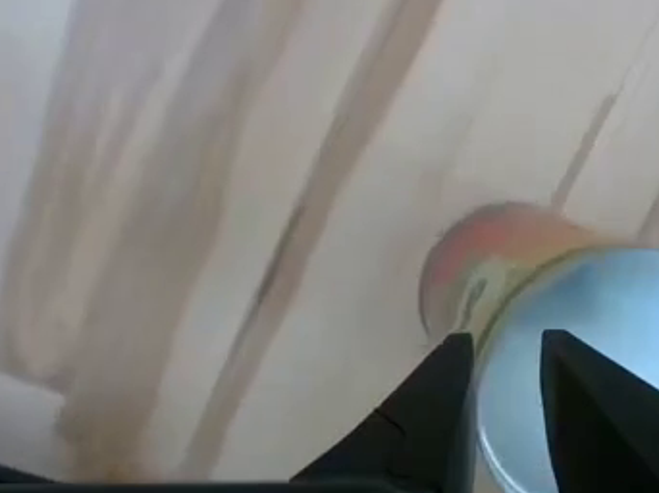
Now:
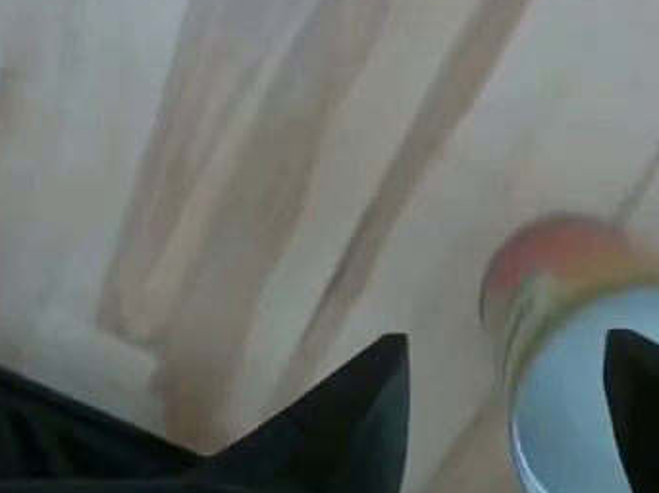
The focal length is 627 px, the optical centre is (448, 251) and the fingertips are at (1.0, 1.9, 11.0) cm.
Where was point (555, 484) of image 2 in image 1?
[524, 473]
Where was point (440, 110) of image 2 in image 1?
[365, 101]
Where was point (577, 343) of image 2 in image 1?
[536, 318]
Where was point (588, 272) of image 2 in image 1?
[535, 250]
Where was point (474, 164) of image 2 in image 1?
[407, 153]
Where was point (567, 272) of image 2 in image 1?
[514, 252]
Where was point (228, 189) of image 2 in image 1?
[137, 197]
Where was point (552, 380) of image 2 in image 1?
[512, 359]
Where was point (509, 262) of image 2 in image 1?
[450, 252]
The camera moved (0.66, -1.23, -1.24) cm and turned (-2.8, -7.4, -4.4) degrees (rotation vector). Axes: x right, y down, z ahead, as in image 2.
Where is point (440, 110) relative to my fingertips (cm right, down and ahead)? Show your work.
Same point in image 1: (365, 101)
Lens distortion: small
Without the rotation = (365, 101) rotated by (2.8, 7.4, 4.4) degrees = (459, 67)
Shift in y = 67 − 110 = -43 px
Pixels from centre = 67 − 251 = -184 px
Depth = (focal length × move down − pixels from centre × move ahead) / shift = (627 × (-1.23) − (-184) × (-1.24)) / (-43) = (-771.21 − 228.16) / (-43) = -999.37 / (-43) = 23.2 cm
Right of the camera = (x − centre x) × depth / focal length = (440 − 448) × 23.2 / 627 = -0.3 cm
Down from the camera = (y − centre y) × depth / focal length = (110 − 251) × 23.2 / 627 = -5.2 cm
From the fingertips = (right, down, depth) − fingertips = (-0.3, -5.2, 23.2) − (1.0, 1.9, 11.0) = (-1.3, -7.1, 12.2) cm
If I closed now, would that point be between the fingertips? no
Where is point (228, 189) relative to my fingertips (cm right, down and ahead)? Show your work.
Same point in image 1: (137, 197)
Lens distortion: small
Without the rotation = (137, 197) rotated by (2.8, 7.4, 4.4) degrees = (237, 150)
Shift in y = 150 − 189 = -39 px
Pixels from centre = 150 − 251 = -101 px
Depth = (focal length × move down − pixels from centre × move ahead) / shift = (627 × (-1.23) − (-101) × (-1.24)) / (-39) = (-771.21 − 125.24) / (-39) = -896.45 / (-39) = 23.0 cm
Right of the camera = (x − centre x) × depth / focal length = (228 − 448) × 23.0 / 627 = -8.1 cm
Down from the camera = (y − centre y) × depth / focal length = (189 − 251) × 23.0 / 627 = -2.3 cm
From the fingertips = (right, down, depth) − fingertips = (-8.1, -2.3, 23.0) − (1.0, 1.9, 11.0) = (-9.1, -4.2, 12.0) cm
If I closed now, would that point be between the fingertips? no
